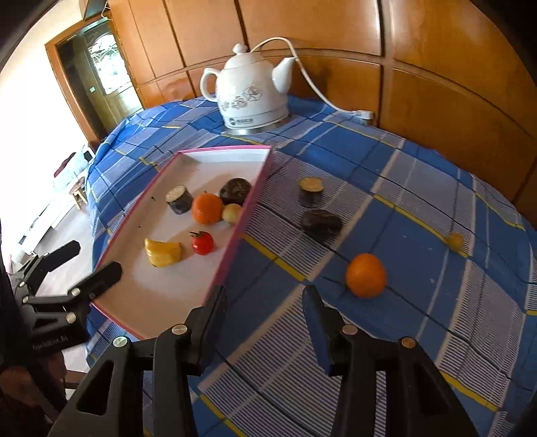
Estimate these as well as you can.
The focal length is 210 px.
Q1. Find the true width of the red tomato at (202, 243). (in mm)
A1. 26 mm

Q2. How far from the camera would you say the dark cylinder at (311, 192) is? (in mm)
A2. 237 mm

